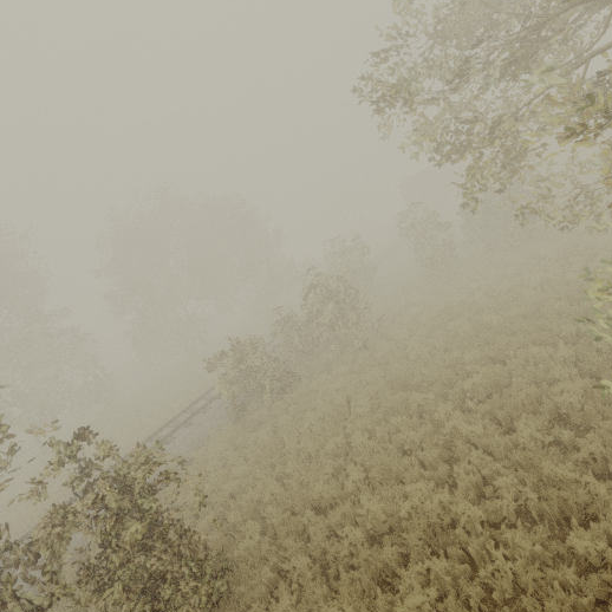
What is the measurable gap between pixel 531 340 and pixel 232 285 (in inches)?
990

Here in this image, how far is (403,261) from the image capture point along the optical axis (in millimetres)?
27931

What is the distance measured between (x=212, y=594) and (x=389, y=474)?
4197 mm

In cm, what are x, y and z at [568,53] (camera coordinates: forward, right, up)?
(799, 547, 531)

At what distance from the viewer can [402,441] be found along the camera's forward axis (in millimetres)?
9613

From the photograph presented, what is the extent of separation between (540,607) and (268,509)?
5.70 meters

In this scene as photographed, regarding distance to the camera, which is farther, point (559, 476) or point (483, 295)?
point (483, 295)

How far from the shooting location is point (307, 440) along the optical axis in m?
11.6

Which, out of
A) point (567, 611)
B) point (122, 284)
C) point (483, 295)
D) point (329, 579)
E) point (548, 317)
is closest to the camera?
point (567, 611)

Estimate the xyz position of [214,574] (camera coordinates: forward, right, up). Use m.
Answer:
(7.53, -1.81, -5.18)

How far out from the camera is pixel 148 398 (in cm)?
2689

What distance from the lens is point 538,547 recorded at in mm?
5868

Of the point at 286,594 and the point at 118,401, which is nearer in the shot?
the point at 286,594

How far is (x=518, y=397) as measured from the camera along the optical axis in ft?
28.1

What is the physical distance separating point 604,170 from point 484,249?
17169mm

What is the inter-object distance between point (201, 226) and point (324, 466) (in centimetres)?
2637

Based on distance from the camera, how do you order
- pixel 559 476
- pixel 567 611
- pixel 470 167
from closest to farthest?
pixel 567 611 < pixel 559 476 < pixel 470 167

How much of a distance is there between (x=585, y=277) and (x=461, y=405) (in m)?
5.08

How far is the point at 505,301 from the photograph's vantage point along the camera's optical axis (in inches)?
560

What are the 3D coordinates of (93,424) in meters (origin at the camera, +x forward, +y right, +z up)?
(27.50, -15.74, -8.69)

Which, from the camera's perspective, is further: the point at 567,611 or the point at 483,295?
the point at 483,295

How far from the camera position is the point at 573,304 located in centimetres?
1155

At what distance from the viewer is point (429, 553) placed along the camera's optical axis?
657 centimetres
